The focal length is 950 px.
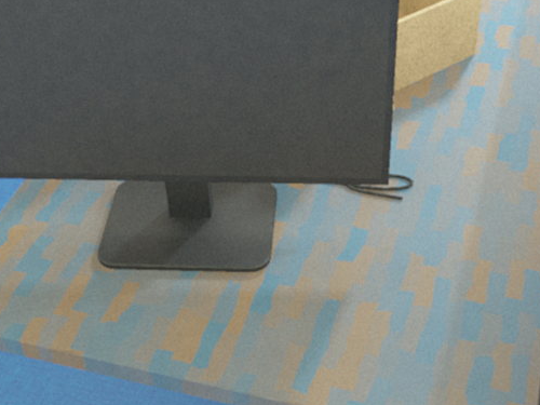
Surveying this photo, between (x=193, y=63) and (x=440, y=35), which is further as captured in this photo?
(x=440, y=35)

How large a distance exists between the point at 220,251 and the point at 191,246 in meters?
0.038

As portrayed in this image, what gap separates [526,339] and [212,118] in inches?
17.49

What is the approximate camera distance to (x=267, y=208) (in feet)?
4.100

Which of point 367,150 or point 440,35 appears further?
point 440,35

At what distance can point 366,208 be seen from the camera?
4.125ft

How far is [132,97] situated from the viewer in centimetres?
111.1

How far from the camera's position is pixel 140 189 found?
1.289 metres

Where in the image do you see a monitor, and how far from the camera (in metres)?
[175,80], 1.090 metres

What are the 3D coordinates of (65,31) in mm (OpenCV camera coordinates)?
(-228, -190, 1058)

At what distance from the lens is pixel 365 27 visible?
102.7 centimetres

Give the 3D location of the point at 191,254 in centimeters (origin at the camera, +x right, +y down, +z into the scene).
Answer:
(-9.8, 6.5, 119.0)

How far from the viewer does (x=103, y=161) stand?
1178mm

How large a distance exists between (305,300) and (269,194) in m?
0.190

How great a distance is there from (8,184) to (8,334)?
1.688m

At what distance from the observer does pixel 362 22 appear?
3.355 ft

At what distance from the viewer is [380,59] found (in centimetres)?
105.2
